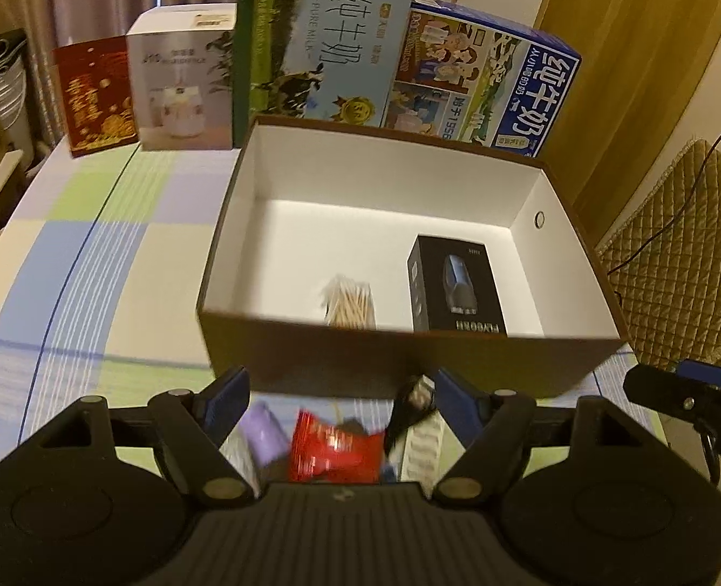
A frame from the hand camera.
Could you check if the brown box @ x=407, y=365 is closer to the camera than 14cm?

No

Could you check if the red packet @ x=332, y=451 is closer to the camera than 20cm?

No

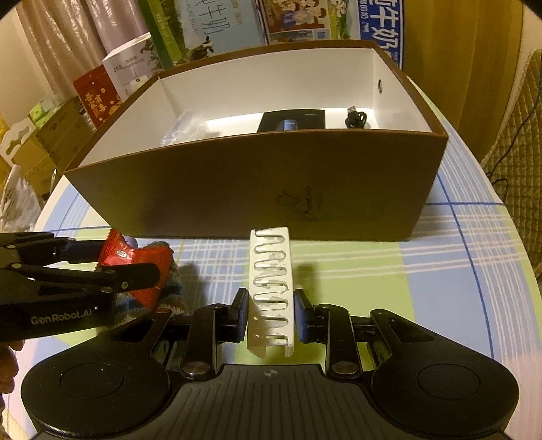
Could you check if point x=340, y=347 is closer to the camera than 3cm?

No

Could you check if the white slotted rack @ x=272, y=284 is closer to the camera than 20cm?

Yes

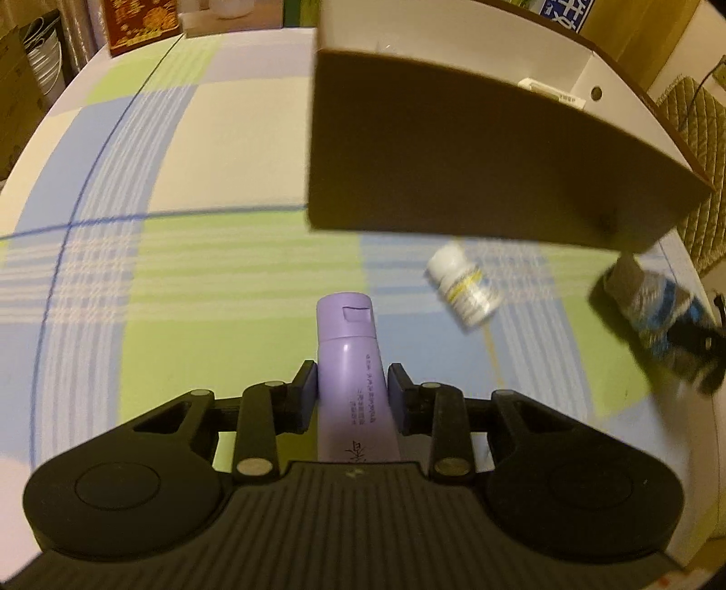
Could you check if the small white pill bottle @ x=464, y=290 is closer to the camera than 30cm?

Yes

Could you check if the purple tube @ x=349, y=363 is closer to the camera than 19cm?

Yes

